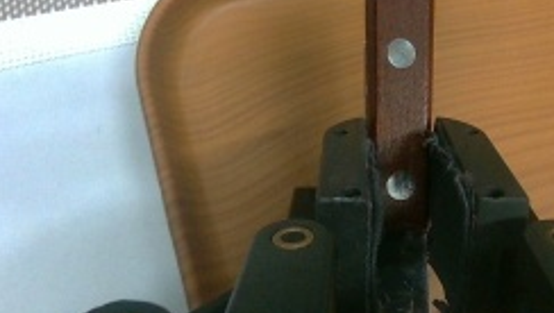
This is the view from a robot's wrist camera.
Q: Report the point-to-point distance between the brown wooden handle at (400, 10) and point (110, 175).
1. 8.9 cm 2. 15.9 cm
A: 1. 8.9 cm
Q: Need to know the nearer one: the brown wooden handle at (400, 10) or point (325, 1).
1. point (325, 1) 2. the brown wooden handle at (400, 10)
A: 2. the brown wooden handle at (400, 10)
Q: At what distance from the camera does point (110, 175) appear?
1. 8.1 cm 2. 13.9 cm
A: 2. 13.9 cm
Q: Is point (246, 230) or is point (364, 168) the farther one from the camera?
1. point (246, 230) 2. point (364, 168)
A: 1. point (246, 230)
Q: Tell me the distance from the viewpoint to point (237, 87).
1. 2.4 cm 2. 4.3 cm 3. 14.2 cm 4. 7.9 cm
A: 3. 14.2 cm
